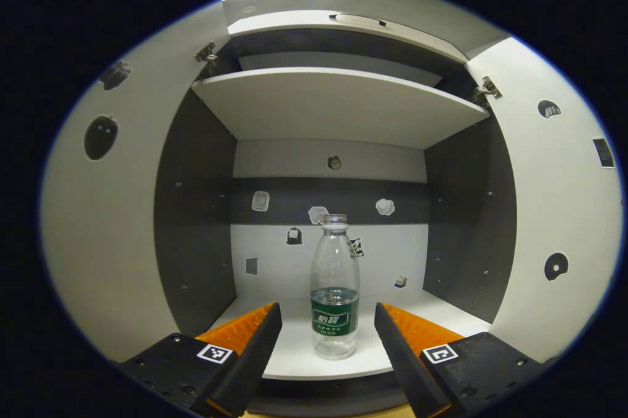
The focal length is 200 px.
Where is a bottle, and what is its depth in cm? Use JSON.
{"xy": [335, 287], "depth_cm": 21.3}
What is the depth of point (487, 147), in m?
0.255
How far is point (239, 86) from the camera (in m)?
0.206
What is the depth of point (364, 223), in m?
0.449
